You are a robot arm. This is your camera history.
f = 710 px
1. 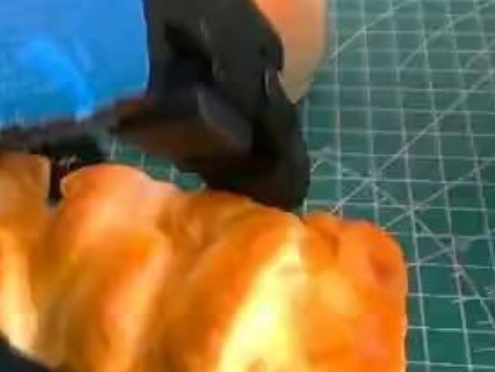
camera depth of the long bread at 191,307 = 11.8 cm
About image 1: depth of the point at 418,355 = 16.8 cm
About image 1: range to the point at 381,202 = 20.0 cm
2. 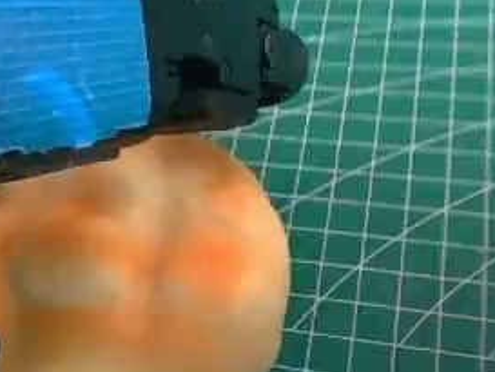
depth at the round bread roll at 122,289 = 12.7 cm
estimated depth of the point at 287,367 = 16.3 cm
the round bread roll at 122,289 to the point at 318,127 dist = 9.3 cm
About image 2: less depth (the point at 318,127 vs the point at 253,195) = the point at 253,195
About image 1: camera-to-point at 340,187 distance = 20.4 cm
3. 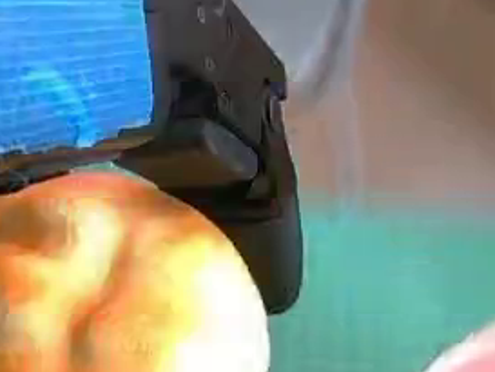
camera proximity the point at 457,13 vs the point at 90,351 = the point at 90,351
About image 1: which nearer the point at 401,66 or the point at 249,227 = the point at 249,227
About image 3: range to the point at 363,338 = 30.3 cm
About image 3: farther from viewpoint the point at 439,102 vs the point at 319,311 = the point at 439,102
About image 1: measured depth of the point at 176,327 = 11.7 cm
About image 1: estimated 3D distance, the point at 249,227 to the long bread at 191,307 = 1.8 cm
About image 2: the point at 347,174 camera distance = 19.2 cm
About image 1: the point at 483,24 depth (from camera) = 25.4 cm
